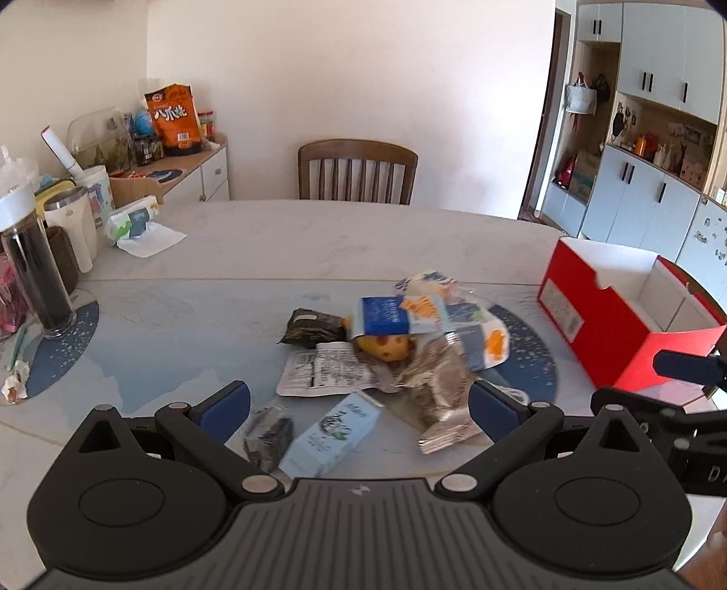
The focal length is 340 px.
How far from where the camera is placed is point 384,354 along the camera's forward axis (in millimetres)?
329

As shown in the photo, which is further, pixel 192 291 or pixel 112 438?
pixel 192 291

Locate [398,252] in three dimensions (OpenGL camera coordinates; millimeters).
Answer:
(62, 82, -552)

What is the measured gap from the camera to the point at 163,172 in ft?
2.575

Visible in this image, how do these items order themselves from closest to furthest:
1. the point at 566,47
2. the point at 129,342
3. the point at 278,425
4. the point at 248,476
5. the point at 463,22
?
the point at 248,476 < the point at 278,425 < the point at 129,342 < the point at 463,22 < the point at 566,47

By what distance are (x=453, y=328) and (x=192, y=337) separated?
0.952 ft

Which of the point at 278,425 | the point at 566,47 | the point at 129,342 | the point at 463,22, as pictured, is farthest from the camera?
the point at 566,47

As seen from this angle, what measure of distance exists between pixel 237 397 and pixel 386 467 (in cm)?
18.6

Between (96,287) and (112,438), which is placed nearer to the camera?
(112,438)

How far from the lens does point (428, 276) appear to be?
0.421 m

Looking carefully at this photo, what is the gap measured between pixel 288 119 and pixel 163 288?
966 millimetres

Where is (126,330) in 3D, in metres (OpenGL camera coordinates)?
(-0.293, -0.035, -0.353)

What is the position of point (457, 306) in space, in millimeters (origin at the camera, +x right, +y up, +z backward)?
(104, -4, -354)

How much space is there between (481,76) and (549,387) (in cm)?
124.0

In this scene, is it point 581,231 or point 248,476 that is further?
point 581,231

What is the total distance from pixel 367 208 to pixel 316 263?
9.64 inches

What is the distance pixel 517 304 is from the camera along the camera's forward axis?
0.465 metres

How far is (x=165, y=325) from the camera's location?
1.214ft

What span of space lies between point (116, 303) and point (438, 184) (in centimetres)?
126.0

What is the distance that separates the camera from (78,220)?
39.1 cm

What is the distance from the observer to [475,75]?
1.048m

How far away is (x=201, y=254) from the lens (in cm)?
50.6

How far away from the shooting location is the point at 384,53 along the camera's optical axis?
3.259 feet
